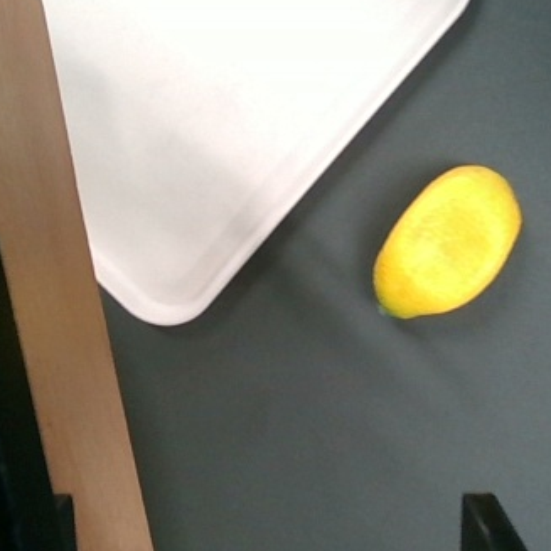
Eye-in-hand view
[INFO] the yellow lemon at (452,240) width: 2.1 inches
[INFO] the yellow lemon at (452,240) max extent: 3.4 inches
